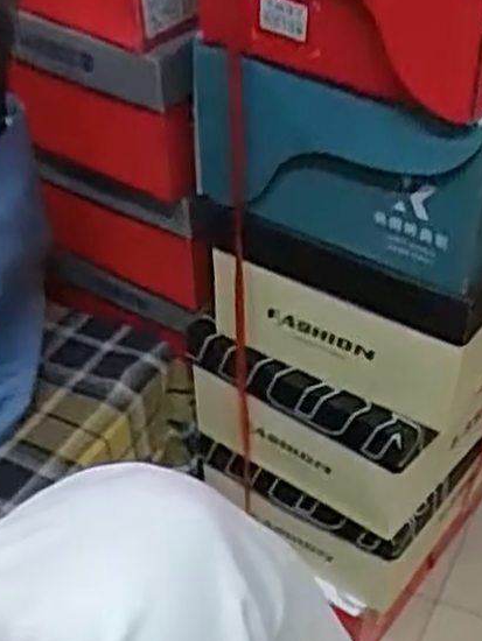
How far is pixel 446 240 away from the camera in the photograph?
1.909 ft

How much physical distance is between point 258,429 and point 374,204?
9.75 inches

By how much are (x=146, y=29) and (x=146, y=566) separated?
1.464 ft

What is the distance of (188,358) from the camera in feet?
2.584

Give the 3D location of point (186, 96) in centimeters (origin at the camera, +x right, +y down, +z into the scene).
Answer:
(-3.5, -14.4, 65.3)

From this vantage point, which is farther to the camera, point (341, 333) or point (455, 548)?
point (455, 548)

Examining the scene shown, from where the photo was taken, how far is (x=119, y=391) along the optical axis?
2.475ft

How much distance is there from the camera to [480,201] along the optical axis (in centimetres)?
56.1

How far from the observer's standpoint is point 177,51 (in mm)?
642

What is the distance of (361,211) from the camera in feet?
2.005

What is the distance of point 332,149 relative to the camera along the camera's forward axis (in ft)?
1.941

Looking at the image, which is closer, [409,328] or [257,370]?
[409,328]

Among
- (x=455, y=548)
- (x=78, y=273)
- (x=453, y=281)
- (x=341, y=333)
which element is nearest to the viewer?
(x=453, y=281)

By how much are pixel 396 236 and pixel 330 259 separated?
0.057 m

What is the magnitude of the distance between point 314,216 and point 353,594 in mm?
376

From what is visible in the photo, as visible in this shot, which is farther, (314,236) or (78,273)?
(78,273)

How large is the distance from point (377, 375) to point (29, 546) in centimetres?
38.1

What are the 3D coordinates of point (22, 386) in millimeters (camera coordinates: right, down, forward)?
(-168, 53, 727)

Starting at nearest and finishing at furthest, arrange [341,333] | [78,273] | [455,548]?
[341,333] < [78,273] < [455,548]

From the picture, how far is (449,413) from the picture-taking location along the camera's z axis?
2.209ft

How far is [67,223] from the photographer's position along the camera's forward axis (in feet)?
2.830

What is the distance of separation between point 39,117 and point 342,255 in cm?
28.9

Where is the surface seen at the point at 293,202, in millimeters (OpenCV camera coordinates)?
(35, -75, 634)
